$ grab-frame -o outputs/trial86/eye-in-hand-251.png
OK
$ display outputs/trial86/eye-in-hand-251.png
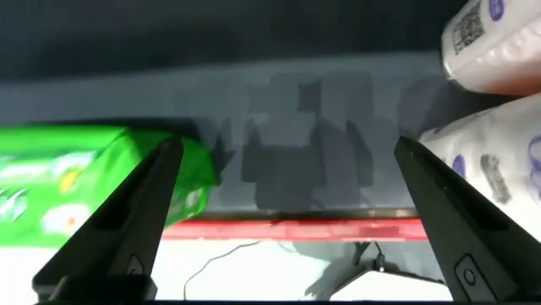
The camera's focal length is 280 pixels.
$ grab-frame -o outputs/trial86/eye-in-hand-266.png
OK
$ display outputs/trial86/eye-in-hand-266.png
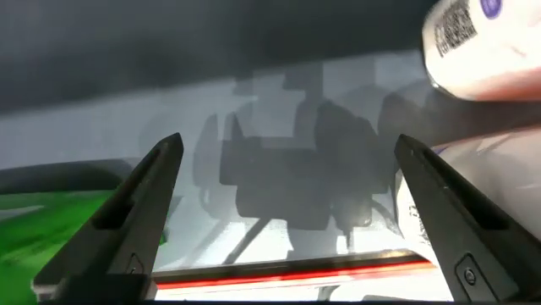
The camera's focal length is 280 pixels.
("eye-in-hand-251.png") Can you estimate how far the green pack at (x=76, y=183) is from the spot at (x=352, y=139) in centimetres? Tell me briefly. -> About 19.7 cm, straight-line.
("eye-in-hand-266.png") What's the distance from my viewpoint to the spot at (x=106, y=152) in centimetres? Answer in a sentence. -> The camera is 20.8 cm from the spot at (x=106, y=152).
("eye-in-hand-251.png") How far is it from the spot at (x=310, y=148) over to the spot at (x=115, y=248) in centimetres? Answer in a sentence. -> They're about 18.5 cm apart.
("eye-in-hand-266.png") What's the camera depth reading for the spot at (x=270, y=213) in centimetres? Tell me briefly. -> 19.1 cm or so.
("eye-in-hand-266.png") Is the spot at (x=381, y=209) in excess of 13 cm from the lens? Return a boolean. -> True
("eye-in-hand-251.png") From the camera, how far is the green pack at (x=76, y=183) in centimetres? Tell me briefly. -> Looks like 14.7 cm.
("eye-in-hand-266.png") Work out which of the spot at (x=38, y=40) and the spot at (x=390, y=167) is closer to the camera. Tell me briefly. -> Should be the spot at (x=390, y=167).
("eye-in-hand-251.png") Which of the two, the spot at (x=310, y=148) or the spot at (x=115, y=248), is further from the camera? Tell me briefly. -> The spot at (x=310, y=148).
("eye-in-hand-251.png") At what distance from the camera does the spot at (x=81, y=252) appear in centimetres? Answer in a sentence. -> It's about 7.1 cm away.
